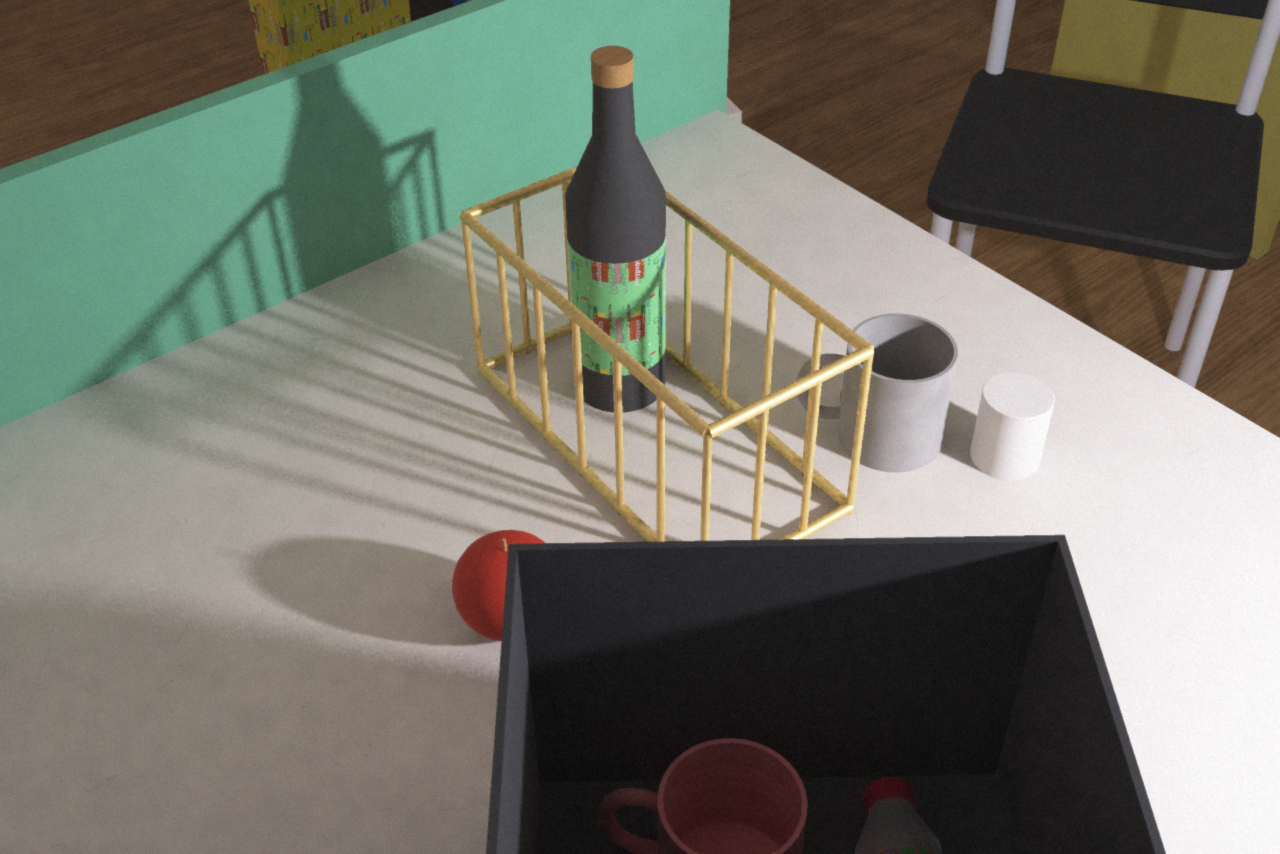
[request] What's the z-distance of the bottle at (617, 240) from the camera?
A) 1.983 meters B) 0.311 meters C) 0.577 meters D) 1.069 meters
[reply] D)
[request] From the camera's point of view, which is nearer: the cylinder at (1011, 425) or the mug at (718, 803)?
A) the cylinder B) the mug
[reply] B)
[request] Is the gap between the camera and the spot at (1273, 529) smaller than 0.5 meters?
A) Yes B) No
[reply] B)
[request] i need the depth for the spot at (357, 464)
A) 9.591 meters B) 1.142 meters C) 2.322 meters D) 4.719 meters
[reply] B)
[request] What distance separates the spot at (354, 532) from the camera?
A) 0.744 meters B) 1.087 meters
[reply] B)
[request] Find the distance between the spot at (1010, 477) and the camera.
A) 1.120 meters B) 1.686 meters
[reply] A)
